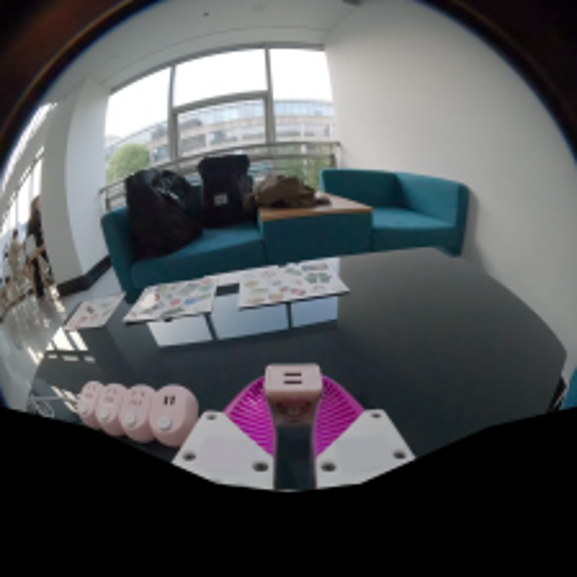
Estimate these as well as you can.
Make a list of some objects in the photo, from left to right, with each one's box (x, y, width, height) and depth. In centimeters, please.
teal sofa: [100, 170, 369, 131]; 132.0 cm
black backpack: [124, 170, 79, 90]; 76.4 cm
sticker sheet: [124, 276, 95, 46]; 44.5 cm
black backpack: [198, 155, 57, 72]; 110.3 cm
sticker sheet: [240, 263, 108, 46]; 46.8 cm
brown bag: [252, 175, 65, 34]; 87.2 cm

